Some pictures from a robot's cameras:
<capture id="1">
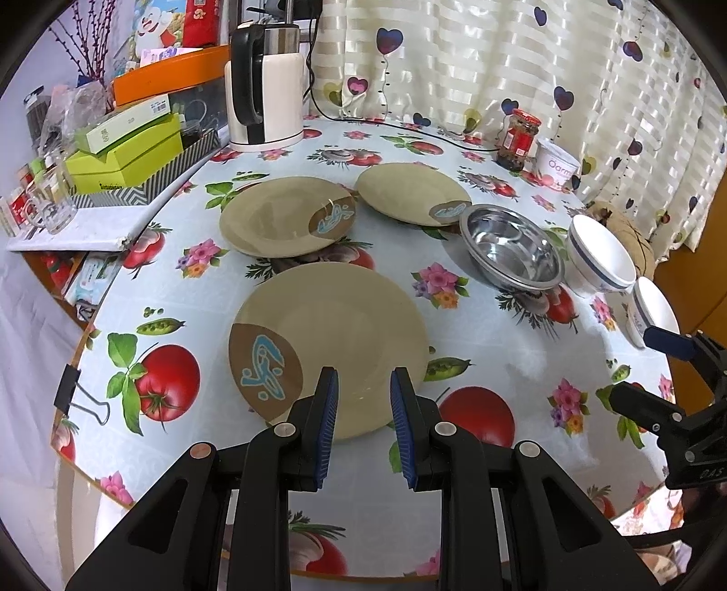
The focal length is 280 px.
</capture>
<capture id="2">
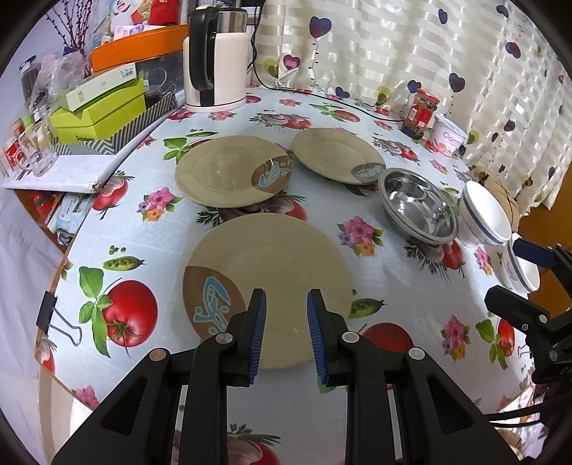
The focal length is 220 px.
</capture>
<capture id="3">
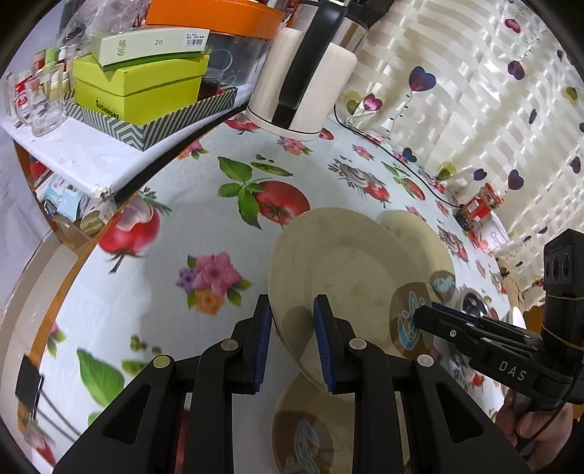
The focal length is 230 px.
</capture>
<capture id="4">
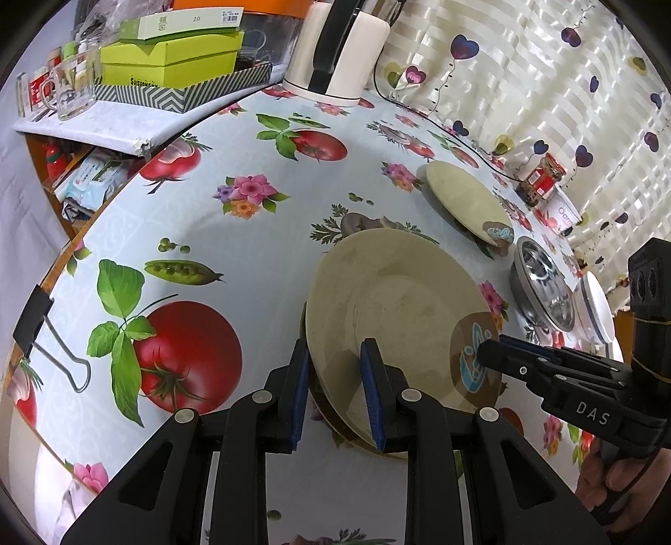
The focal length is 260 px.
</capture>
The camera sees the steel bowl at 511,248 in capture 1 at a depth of 30.0 cm.
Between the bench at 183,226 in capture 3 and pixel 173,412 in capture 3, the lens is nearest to pixel 173,412 in capture 3.
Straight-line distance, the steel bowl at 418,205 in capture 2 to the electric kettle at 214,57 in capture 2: 44.0 cm.
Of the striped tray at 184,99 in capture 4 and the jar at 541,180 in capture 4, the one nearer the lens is the striped tray.
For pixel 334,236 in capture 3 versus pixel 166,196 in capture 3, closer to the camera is pixel 334,236 in capture 3.
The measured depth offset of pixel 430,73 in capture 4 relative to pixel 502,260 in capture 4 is 14.1 cm.
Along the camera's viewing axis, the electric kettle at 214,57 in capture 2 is 28.9 cm out.
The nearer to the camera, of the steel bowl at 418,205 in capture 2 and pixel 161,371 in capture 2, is pixel 161,371 in capture 2.
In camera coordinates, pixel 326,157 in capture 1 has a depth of 40.1 cm.
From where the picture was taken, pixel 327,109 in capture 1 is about 52.8 cm away.
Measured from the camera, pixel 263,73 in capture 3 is 27.6 cm away.
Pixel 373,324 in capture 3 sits 14.7 cm from the camera.
